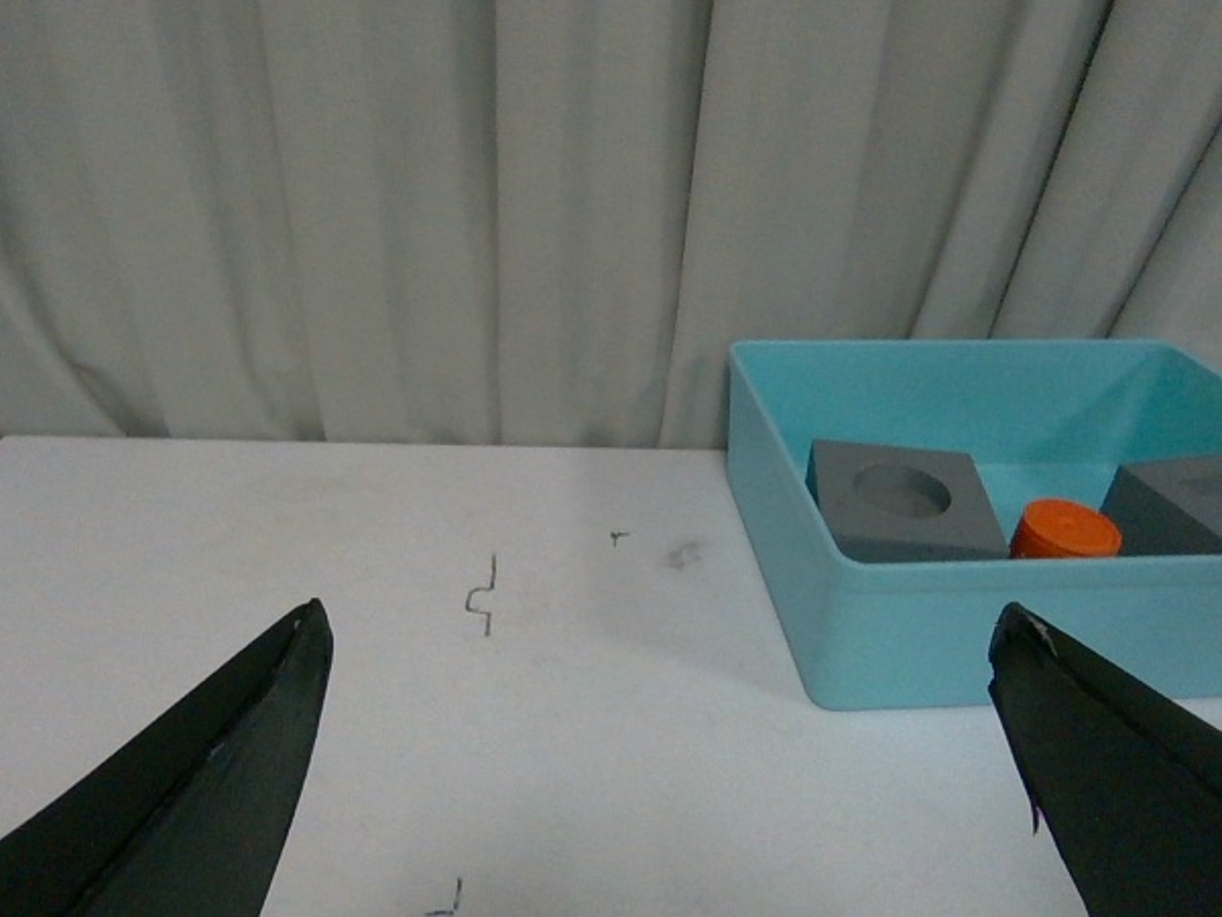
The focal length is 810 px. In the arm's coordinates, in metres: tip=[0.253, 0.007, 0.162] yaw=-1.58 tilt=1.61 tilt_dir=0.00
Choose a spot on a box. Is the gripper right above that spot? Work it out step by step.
Box: pixel (897, 643)
Spot straight below the gripper: below the image
Gap right in the image ≈ 0.152 m
Gap up in the image ≈ 0.213 m
Image right, in the arm's axes = (cos(yaw), sin(yaw)) = (cos(-1.58), sin(-1.58)) = (-0.009, -1.000)
Image up, in the arm's axes = (-sin(yaw), cos(yaw)) = (1.000, -0.009)
Move = gap right × image right + gap up × image up = 0.152 × (-0.009, -1.000) + 0.213 × (1.000, -0.009) = (0.212, -0.154) m
Goal = tip + move = (0.253, 0.007) + (0.212, -0.154) = (0.465, -0.147) m
Distance to move = √(0.212² + (-0.154)²) = 0.262 m
Lined up (within 0.02 m)? 0.262 ≥ 0.02, so no
